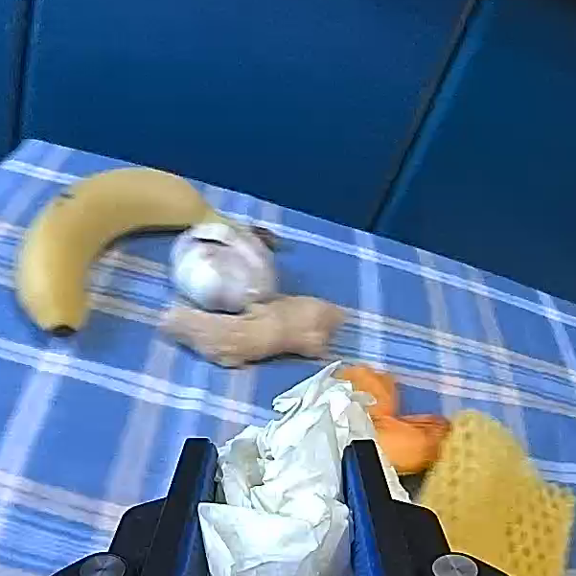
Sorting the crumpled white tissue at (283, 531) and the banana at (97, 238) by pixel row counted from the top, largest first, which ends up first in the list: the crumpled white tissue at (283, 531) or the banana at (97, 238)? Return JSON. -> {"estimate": "the crumpled white tissue"}
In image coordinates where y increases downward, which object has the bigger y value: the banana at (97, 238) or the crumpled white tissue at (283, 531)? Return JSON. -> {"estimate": "the crumpled white tissue"}
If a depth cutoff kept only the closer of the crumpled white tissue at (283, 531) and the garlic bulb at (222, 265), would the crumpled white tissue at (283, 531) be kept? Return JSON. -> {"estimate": "yes"}
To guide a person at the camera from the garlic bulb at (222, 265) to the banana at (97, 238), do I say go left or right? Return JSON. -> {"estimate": "left"}
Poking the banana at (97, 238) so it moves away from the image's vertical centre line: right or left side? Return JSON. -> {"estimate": "right"}
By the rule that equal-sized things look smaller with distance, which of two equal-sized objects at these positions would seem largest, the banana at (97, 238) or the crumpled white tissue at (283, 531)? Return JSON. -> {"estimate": "the crumpled white tissue"}
